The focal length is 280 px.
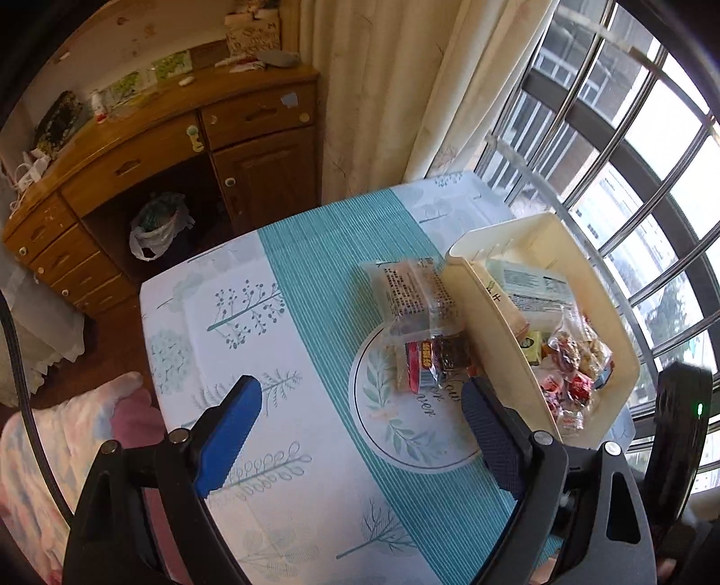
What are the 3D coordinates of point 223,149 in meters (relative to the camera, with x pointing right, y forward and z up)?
(-0.393, 0.646, 0.455)

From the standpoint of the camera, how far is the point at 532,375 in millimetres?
233

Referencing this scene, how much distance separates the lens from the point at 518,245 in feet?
1.354

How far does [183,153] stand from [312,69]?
1.454 feet

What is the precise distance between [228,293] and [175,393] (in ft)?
0.489

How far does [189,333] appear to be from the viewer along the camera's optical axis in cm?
30.6

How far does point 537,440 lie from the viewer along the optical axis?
6.6 centimetres

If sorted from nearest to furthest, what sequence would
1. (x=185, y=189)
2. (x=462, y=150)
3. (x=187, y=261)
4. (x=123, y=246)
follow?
1. (x=187, y=261)
2. (x=462, y=150)
3. (x=123, y=246)
4. (x=185, y=189)

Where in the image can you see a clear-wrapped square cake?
(410, 288)

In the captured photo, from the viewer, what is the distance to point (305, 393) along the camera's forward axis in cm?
29.5

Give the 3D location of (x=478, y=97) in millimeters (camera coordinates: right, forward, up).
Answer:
(178, 295, 308)

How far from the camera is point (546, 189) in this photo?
1.434 feet

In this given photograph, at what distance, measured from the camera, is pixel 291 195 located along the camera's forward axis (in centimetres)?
93.7

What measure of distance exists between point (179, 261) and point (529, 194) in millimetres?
1327

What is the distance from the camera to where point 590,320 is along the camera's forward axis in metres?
0.338

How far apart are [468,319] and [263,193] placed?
827 millimetres

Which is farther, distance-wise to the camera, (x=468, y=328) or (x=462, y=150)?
(x=462, y=150)

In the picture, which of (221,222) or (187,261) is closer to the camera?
(187,261)

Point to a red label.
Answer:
[428, 360]
